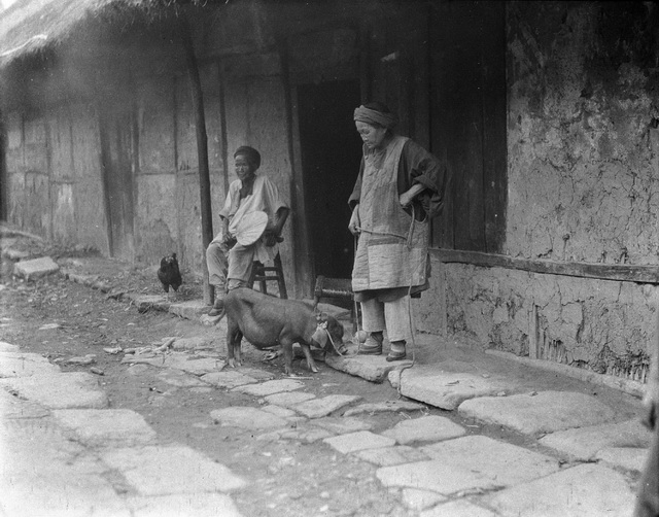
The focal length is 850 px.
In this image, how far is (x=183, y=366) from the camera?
20.5 ft

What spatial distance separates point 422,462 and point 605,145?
2.30m

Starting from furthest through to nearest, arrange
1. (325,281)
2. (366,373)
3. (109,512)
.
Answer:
(325,281)
(366,373)
(109,512)

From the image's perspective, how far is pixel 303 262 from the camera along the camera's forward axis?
8078mm

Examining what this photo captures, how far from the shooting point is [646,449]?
4082 millimetres

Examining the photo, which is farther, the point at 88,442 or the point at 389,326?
the point at 389,326

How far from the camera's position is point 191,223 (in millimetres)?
9914

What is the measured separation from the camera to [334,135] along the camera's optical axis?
26.6 ft

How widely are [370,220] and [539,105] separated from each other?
1349 millimetres

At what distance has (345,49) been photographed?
722cm

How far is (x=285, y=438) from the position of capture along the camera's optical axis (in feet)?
14.7

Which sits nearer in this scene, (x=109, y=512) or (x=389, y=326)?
(x=109, y=512)

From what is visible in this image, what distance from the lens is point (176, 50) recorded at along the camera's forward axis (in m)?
9.29

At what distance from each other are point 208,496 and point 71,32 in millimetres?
6738

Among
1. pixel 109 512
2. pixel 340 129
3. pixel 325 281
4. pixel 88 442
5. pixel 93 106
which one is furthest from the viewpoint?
pixel 93 106

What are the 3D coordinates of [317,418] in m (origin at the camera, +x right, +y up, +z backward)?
(-0.07, -0.92, -4.84)

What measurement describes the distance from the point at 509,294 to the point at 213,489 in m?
2.88

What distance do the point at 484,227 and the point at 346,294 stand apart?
3.98 ft

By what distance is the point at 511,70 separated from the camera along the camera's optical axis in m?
5.68

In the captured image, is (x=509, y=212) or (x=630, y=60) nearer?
(x=630, y=60)

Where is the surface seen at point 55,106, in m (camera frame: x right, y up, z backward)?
(-4.48, 2.48, -13.81)

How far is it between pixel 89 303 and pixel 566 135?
19.9ft

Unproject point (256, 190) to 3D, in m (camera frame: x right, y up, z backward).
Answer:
(-0.63, 0.59, -7.33)
